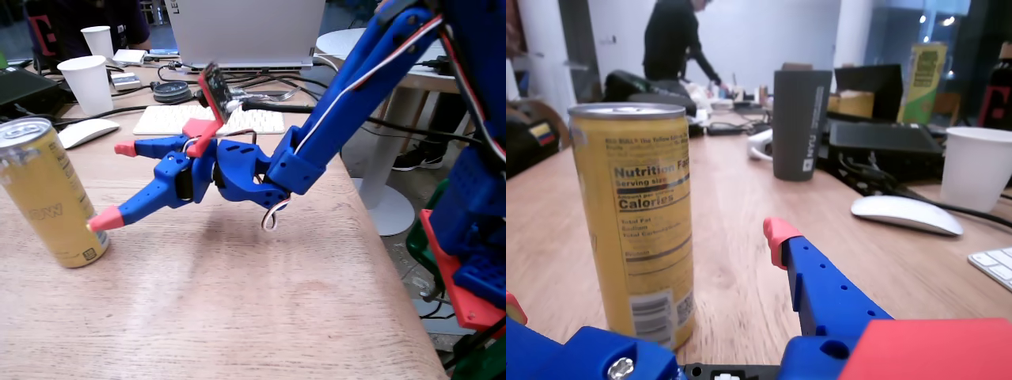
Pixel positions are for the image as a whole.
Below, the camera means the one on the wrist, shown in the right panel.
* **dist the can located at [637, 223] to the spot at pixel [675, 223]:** 2 centimeters
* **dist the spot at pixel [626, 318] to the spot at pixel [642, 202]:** 7 centimeters
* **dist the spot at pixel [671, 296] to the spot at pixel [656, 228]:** 4 centimeters
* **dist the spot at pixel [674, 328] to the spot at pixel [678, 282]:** 3 centimeters
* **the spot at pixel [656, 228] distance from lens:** 13 centimeters
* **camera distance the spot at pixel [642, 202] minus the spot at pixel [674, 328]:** -3 centimeters
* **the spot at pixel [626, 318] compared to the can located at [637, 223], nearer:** the can located at [637, 223]
